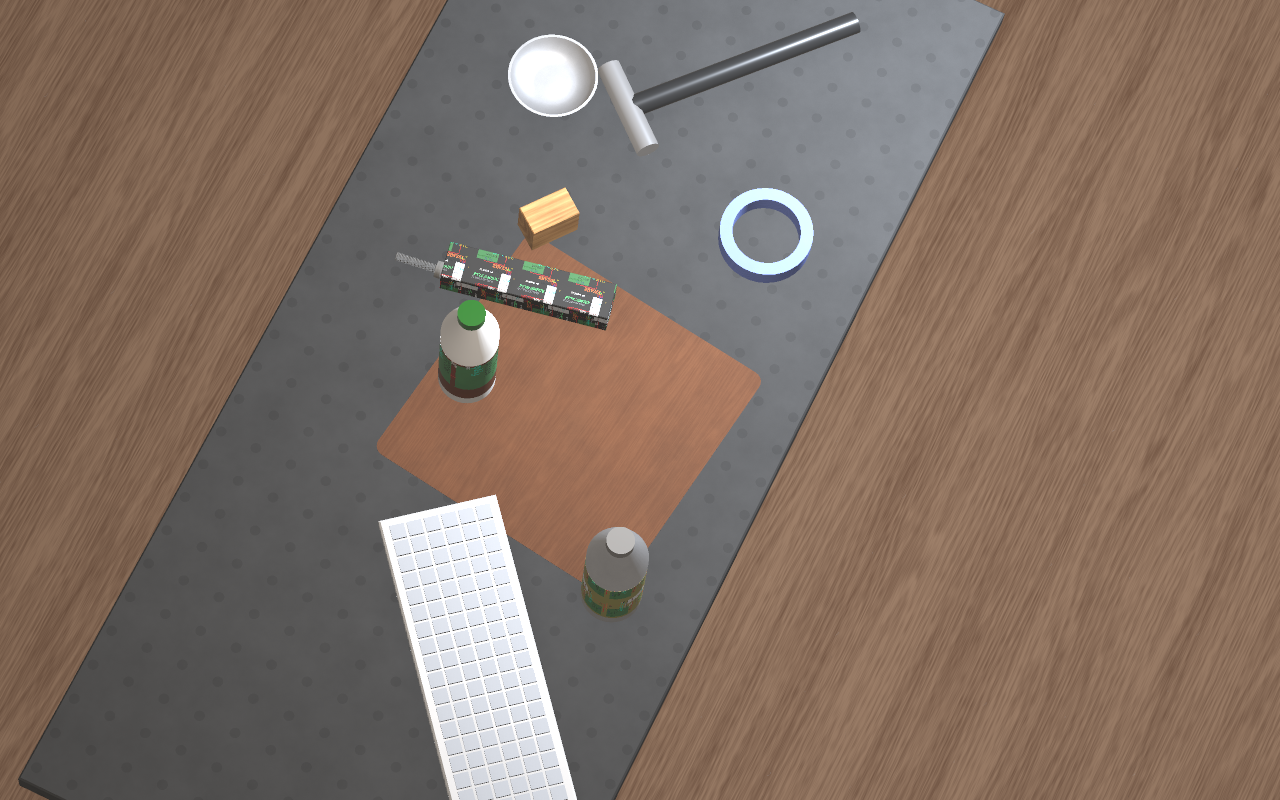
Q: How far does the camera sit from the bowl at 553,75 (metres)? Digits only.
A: 5.2
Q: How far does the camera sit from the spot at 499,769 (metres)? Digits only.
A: 4.9
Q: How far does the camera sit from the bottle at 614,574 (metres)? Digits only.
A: 4.8
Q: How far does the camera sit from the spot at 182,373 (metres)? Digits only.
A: 5.9
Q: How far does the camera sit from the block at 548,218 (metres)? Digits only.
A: 5.0
